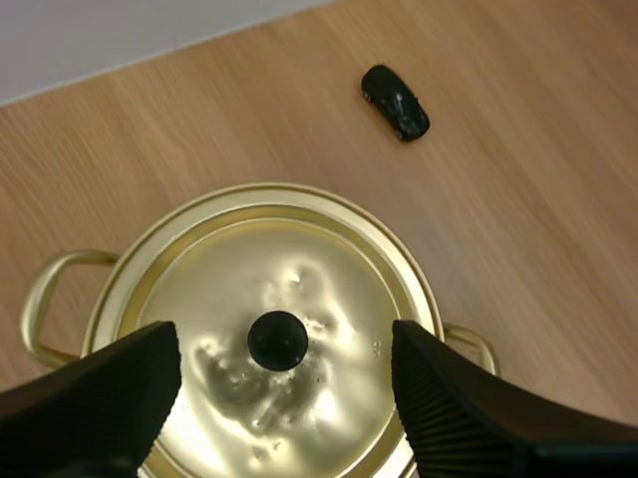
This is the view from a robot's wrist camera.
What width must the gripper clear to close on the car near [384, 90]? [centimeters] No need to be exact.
3 cm.

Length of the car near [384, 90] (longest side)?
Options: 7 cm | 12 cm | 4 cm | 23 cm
7 cm

